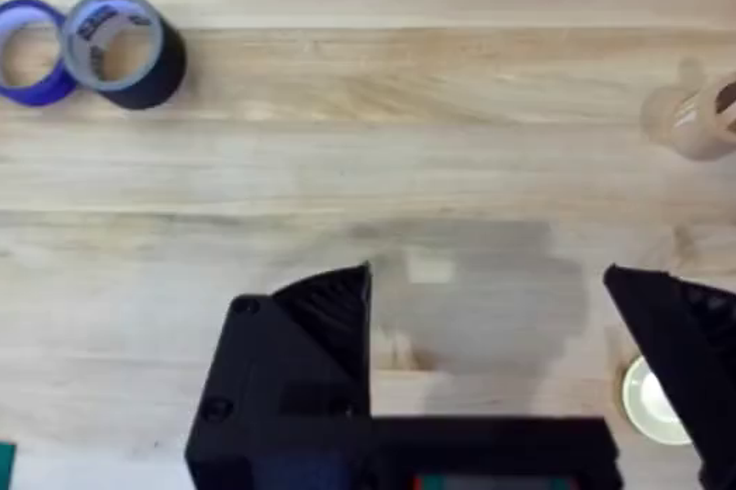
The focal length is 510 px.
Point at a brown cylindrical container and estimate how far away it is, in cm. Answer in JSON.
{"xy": [698, 136], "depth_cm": 42.1}
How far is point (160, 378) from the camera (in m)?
0.471
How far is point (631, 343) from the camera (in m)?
0.443
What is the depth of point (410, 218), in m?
0.469
